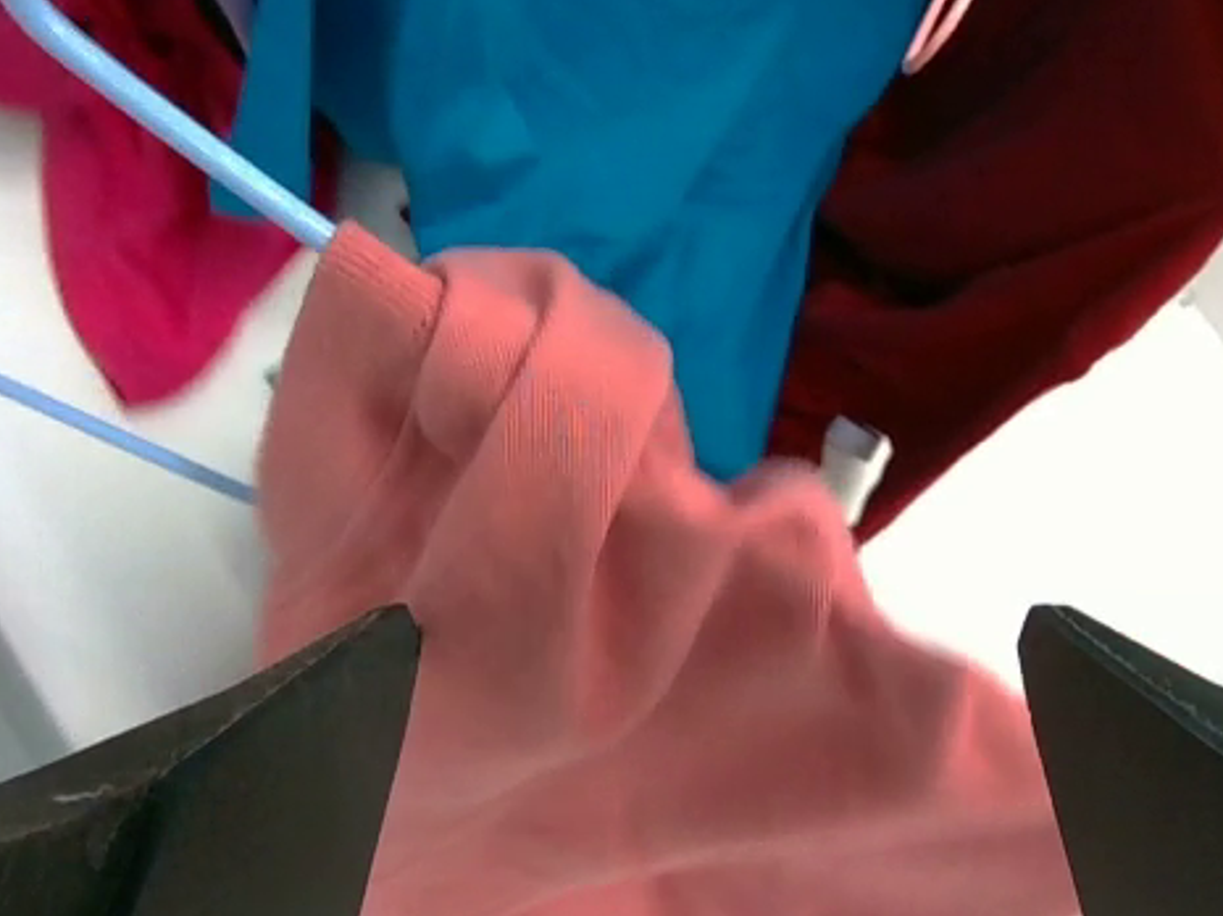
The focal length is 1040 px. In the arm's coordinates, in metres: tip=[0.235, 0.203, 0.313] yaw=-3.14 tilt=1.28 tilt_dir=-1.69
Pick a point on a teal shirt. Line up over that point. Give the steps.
Teal shirt: at (614, 43)
Spot straight below the gripper: (434, 824)
Gap right in the picture ≈ 0.030 m
Gap up in the picture ≈ 0.314 m
Picture right, in the arm's axes = (cos(yaw), sin(yaw)) = (cos(-3.14), sin(-3.14)) = (-1.000, -0.002)
Picture up, in the arm's axes = (-sin(yaw), cos(yaw)) = (0.002, -1.000)
Move = gap right × picture right + gap up × picture up = 0.030 × (-1.000, -0.002) + 0.314 × (0.002, -1.000) = (-0.029, -0.314) m
Goal = tip + move = (0.235, 0.203) + (-0.029, -0.314) = (0.206, -0.111) m
Length of the move = √((-0.029)² + (-0.314)²) = 0.315 m
Lined up to begin with (within 0.02 m)? 0.315 ≥ 0.02, so no
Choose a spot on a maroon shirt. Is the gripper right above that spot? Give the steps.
Maroon shirt: at (1034, 188)
Spot straight below the gripper: (434, 824)
Gap right in the picture ≈ 0.193 m
Gap up in the picture ≈ 0.237 m
Picture right, in the arm's axes = (cos(yaw), sin(yaw)) = (cos(-3.14), sin(-3.14)) = (-1.000, -0.002)
Picture up, in the arm's axes = (-sin(yaw), cos(yaw)) = (0.002, -1.000)
Move = gap right × picture right + gap up × picture up = 0.193 × (-1.000, -0.002) + 0.237 × (0.002, -1.000) = (-0.193, -0.237) m
Goal = tip + move = (0.235, 0.203) + (-0.193, -0.237) = (0.042, -0.034) m
Length of the move = √((-0.193)² + (-0.237)²) = 0.306 m
Lined up (within 0.02 m)? 0.306 ≥ 0.02, so no
